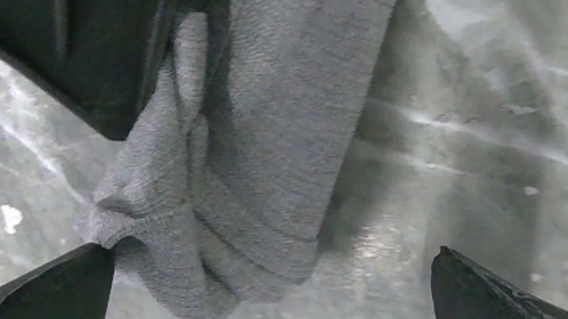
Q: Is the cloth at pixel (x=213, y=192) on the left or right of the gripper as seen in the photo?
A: left
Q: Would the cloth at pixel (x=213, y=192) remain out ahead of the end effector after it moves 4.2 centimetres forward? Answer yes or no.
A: no
